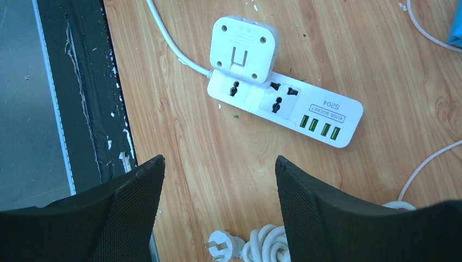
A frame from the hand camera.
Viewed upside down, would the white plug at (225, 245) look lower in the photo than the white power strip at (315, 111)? no
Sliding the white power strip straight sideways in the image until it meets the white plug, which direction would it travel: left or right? left
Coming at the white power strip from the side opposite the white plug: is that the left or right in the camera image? right
